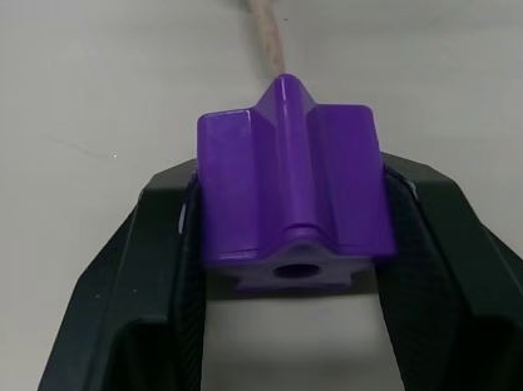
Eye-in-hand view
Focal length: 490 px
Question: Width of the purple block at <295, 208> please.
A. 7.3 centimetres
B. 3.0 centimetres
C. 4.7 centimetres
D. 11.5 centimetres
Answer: B.

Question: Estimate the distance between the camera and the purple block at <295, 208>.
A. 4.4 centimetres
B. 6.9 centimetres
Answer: B.

